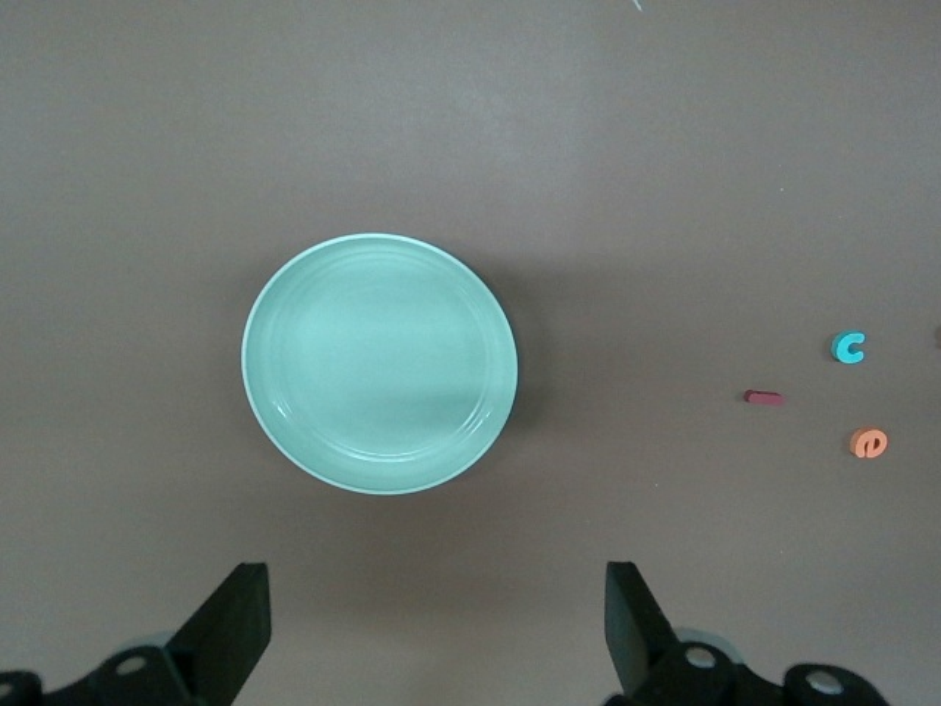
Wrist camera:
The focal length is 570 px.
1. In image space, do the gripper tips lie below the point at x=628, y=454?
yes
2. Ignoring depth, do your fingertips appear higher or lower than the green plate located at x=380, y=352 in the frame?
lower
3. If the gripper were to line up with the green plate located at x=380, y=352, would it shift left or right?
left
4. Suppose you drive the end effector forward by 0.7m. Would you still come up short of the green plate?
no
